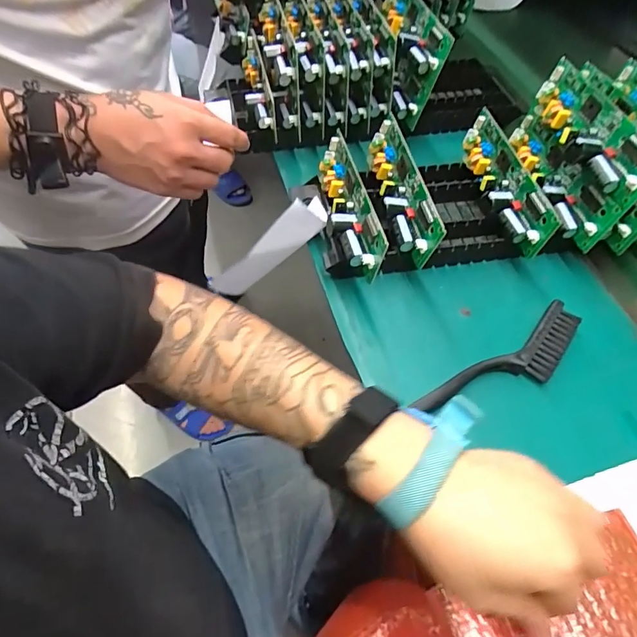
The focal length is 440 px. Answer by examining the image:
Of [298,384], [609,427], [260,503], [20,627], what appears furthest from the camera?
[260,503]

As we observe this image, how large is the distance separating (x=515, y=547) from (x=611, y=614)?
4.94 inches

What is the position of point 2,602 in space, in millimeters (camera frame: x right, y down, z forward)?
(-117, 105, 164)

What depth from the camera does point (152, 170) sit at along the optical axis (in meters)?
0.37

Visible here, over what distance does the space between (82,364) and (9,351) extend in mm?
45

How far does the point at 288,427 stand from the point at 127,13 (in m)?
0.42

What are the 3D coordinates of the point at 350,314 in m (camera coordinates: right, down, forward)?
(0.032, -0.004, 0.445)

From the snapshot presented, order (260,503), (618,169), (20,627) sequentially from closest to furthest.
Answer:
(20,627)
(618,169)
(260,503)

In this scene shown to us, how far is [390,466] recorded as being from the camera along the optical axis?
0.841ft

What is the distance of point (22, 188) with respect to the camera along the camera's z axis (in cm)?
46.2

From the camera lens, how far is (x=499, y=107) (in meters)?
0.64

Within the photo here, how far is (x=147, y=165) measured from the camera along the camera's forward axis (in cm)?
36.6

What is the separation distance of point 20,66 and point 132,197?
6.48 inches

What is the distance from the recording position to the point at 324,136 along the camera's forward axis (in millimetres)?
581

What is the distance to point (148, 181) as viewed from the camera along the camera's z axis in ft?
1.25

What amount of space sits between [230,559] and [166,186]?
365 millimetres

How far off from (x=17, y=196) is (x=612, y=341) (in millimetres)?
635

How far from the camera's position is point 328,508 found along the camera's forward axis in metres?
0.55

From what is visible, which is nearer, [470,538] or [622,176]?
[470,538]

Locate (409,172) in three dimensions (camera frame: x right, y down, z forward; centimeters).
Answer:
(9.7, -15.6, 47.1)

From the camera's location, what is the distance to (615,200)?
0.44m

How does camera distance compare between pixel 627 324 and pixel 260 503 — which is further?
pixel 260 503

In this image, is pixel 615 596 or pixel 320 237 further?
pixel 320 237
